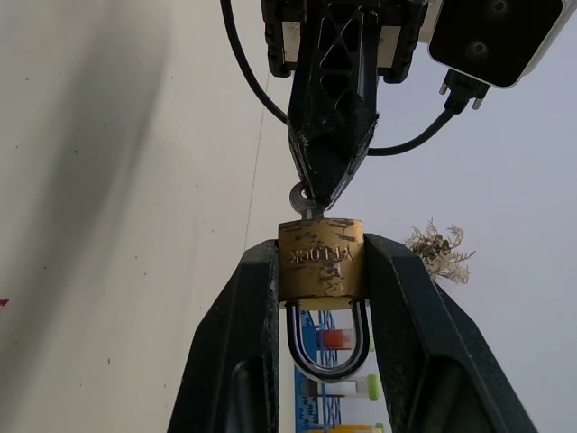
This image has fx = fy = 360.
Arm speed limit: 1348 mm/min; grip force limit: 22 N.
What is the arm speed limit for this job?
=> The arm speed limit is 1348 mm/min.
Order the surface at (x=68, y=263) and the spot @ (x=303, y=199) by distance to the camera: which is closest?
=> spot @ (x=303, y=199)
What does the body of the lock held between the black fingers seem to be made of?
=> It seems to be made of worn, brass-coloured metal.
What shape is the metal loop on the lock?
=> It is shaped like a letter U.
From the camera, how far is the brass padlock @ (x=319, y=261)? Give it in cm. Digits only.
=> 9.2
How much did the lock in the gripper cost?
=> Can't tell from the photo.
